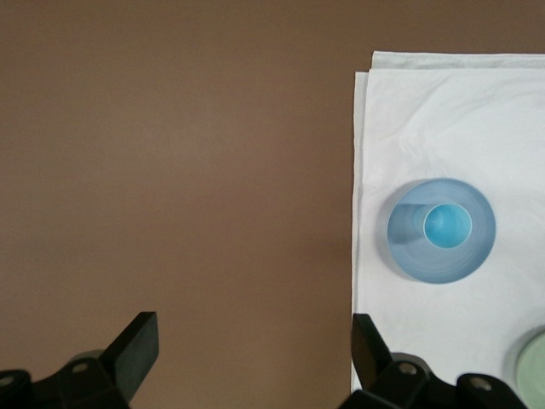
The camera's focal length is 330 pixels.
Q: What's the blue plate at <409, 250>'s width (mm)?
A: 210
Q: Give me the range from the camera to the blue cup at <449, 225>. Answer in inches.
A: 23.1
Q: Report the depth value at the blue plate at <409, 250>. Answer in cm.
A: 62.0
